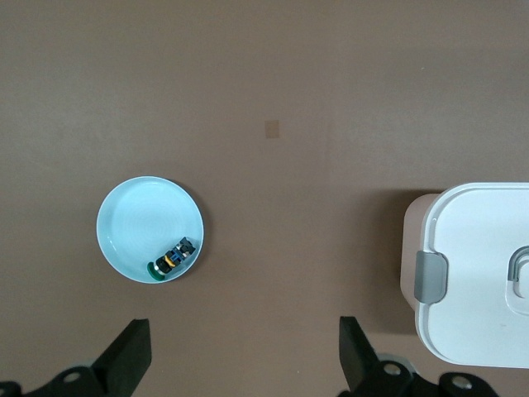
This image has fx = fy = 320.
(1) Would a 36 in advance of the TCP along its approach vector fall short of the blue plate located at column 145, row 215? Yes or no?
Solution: No
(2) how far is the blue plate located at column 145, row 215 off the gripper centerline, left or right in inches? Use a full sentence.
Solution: Seen from the wrist camera, the blue plate located at column 145, row 215 is offset from the fingertips by 8.0 in left.
